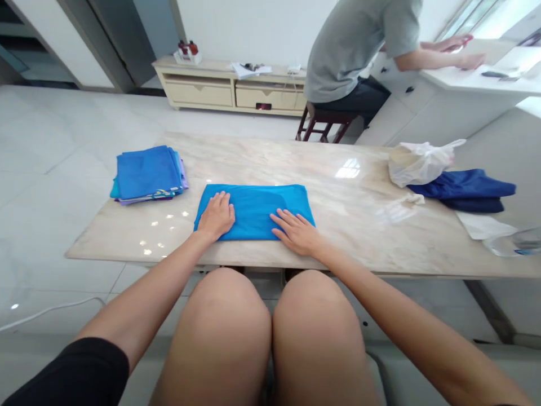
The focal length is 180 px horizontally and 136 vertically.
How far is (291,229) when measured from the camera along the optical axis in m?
0.444

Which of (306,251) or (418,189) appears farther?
(418,189)

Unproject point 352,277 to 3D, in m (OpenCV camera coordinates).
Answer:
(0.149, 0.183, 0.327)

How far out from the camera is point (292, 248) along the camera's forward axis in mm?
420

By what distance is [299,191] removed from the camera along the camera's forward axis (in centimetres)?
58.5

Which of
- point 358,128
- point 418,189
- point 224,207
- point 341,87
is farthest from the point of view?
point 358,128

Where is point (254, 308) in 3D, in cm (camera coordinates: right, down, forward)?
(-2.1, 17.5, 21.7)

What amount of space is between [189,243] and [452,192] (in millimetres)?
820

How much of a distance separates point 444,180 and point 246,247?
2.422 feet

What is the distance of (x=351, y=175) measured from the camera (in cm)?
66.8

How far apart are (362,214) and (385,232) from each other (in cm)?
8.7

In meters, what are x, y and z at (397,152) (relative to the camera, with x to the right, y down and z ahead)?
(0.450, -0.236, 0.648)

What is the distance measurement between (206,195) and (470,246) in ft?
2.680

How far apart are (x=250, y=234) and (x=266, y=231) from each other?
0.152 ft

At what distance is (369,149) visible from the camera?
795 millimetres

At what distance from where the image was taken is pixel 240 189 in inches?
21.95

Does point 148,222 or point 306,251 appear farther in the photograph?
point 148,222

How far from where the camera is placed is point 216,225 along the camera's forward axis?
1.397ft

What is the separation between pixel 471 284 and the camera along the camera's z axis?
921 millimetres

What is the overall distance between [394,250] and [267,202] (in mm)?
392

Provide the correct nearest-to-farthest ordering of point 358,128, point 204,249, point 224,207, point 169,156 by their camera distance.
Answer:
1. point 204,249
2. point 224,207
3. point 169,156
4. point 358,128

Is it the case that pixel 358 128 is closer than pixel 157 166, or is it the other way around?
pixel 157 166

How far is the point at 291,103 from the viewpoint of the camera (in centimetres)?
167.0
